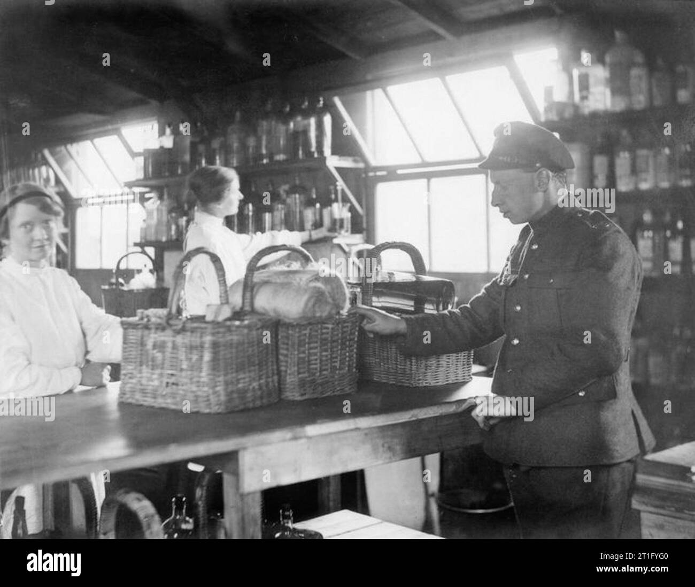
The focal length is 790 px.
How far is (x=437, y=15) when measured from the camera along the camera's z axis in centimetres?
418

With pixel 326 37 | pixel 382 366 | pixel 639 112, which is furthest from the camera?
pixel 326 37

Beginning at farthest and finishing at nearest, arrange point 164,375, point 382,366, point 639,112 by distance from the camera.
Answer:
point 639,112
point 382,366
point 164,375

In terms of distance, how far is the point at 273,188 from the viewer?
18.2 ft

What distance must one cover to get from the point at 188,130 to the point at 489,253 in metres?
2.72

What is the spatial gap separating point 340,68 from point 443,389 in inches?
128

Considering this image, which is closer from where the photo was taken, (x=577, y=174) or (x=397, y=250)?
(x=577, y=174)

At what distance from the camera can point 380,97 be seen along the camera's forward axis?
5086 mm

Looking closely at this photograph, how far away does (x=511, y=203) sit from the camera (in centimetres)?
201

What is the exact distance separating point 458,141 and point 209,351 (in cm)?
325

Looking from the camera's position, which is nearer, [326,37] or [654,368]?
[654,368]

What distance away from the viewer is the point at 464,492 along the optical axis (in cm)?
377

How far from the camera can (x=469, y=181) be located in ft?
15.5

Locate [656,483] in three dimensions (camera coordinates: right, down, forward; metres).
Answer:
(0.66, 0.40, 1.68)

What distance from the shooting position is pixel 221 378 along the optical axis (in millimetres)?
1884

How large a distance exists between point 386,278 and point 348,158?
2.69 meters

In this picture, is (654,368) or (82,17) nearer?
(654,368)

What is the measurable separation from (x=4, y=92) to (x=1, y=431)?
5782mm

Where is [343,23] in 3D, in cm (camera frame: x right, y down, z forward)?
(-2, -159, 465)

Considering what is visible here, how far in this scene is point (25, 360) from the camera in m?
2.17

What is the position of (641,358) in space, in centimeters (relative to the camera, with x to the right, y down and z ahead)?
(136, 30, 365)

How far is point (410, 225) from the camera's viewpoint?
5023mm

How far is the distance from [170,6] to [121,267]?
3.04 meters
